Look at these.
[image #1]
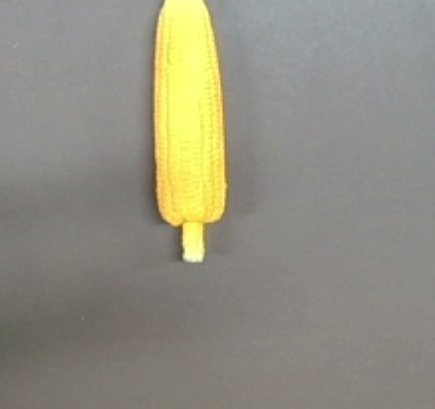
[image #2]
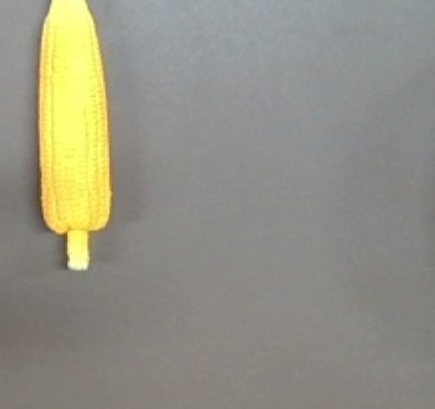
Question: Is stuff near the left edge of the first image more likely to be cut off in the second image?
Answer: Yes.

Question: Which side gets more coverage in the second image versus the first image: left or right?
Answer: Right.

